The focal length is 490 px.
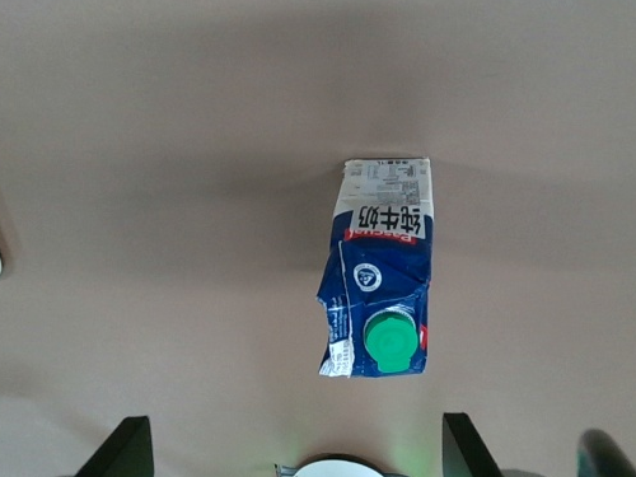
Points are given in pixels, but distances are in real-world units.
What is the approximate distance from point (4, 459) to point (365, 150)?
78.2 cm

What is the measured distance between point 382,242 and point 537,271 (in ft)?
0.789

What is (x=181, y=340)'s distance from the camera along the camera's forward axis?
59.6 centimetres

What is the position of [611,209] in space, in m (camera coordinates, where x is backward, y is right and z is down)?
(-0.432, 0.263, -0.026)

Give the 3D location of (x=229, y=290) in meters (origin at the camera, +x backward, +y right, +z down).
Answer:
(-0.546, -0.097, 0.058)

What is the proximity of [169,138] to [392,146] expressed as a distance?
0.208m

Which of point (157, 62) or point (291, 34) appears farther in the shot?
point (157, 62)

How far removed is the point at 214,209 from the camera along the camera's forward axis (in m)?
0.498

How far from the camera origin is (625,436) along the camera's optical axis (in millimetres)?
562

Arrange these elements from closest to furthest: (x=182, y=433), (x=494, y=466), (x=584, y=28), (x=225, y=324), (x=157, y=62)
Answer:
(x=494, y=466), (x=584, y=28), (x=157, y=62), (x=225, y=324), (x=182, y=433)

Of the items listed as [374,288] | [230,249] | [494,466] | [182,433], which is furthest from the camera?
[182,433]

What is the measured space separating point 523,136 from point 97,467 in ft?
1.309

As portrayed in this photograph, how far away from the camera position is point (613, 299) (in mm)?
475

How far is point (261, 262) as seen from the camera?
0.521 meters

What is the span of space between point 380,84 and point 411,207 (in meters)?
0.121

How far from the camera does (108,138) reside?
0.477 m

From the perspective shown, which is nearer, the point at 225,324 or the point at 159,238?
the point at 159,238

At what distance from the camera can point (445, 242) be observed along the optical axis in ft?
1.558

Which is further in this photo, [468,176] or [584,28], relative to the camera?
[468,176]

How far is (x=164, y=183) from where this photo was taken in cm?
49.2

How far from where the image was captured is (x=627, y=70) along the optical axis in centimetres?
37.6

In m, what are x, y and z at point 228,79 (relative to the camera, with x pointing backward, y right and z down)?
(-0.431, -0.078, -0.138)

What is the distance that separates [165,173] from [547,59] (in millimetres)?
354
